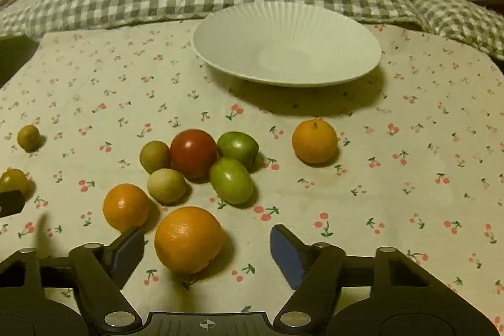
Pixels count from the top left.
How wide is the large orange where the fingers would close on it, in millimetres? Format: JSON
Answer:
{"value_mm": 42}
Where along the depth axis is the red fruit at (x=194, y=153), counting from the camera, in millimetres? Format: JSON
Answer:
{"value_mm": 217}
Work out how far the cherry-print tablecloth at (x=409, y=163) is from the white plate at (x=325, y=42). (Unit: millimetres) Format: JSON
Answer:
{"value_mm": 192}
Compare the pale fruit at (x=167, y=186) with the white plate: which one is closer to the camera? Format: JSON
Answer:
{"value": "pale fruit"}
